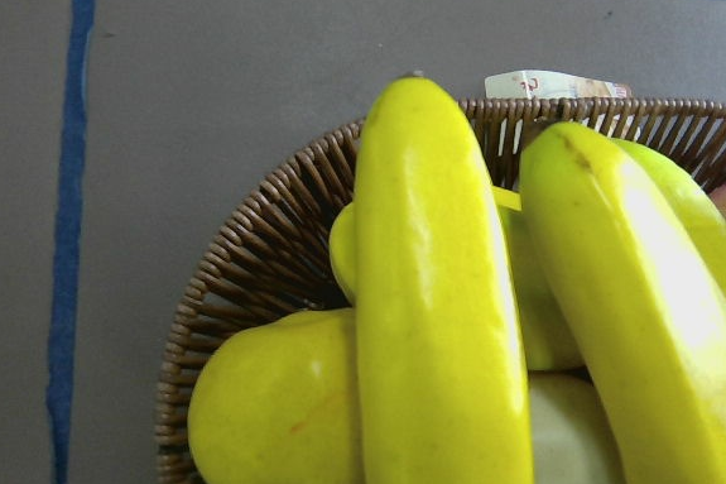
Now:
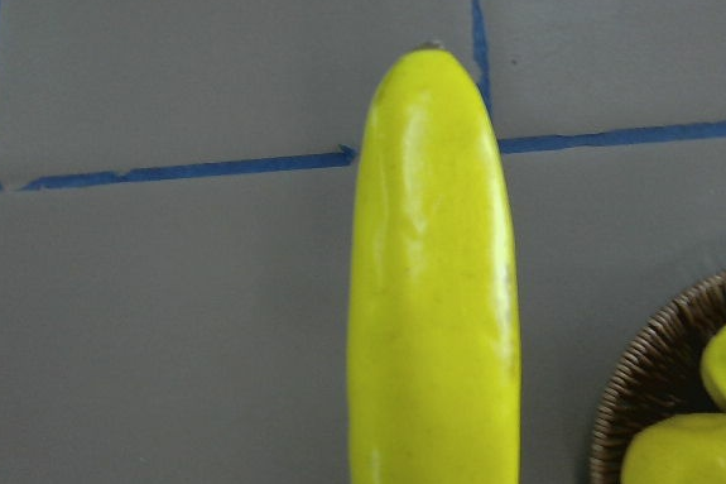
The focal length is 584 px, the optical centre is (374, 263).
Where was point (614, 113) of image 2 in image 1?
out of view
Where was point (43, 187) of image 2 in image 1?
out of view
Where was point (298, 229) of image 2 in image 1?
out of view
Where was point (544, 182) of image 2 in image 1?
out of view
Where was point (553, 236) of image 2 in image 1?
[139, 75]
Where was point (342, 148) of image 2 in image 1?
out of view
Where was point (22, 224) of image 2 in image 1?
out of view
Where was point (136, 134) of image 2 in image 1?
out of view
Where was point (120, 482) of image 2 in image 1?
out of view
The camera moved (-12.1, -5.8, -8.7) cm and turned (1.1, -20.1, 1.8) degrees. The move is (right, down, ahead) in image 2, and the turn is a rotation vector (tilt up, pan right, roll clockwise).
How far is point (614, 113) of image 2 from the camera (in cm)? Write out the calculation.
Same point in image 1: out of view, so can't triangulate
Estimated depth ≈ 36.2 cm
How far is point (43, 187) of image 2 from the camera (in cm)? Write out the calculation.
Same point in image 1: out of view, so can't triangulate
Estimated depth ≈ 45.1 cm
